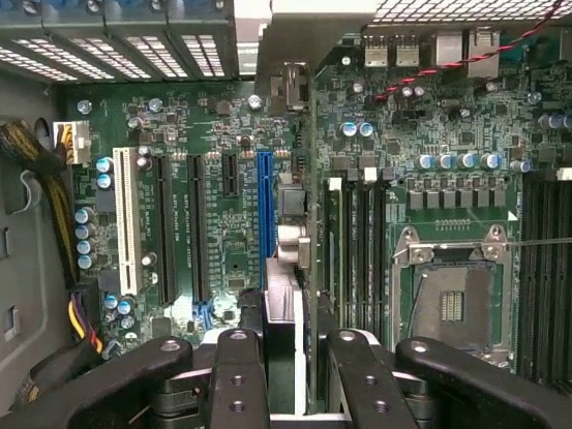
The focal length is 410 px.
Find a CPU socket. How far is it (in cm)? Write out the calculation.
Pixel: (452, 304)
Edges: (390, 292), (511, 292)
Size in pixels = 511 − 390 = 121 px
True size ≈ 7.8 cm
Depth = focal length × true size ÷ size in pixels = 410 × 7.8 ÷ 121 = 26.4 cm
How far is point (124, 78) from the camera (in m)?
0.23
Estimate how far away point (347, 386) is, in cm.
8.3
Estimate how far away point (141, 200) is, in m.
0.24
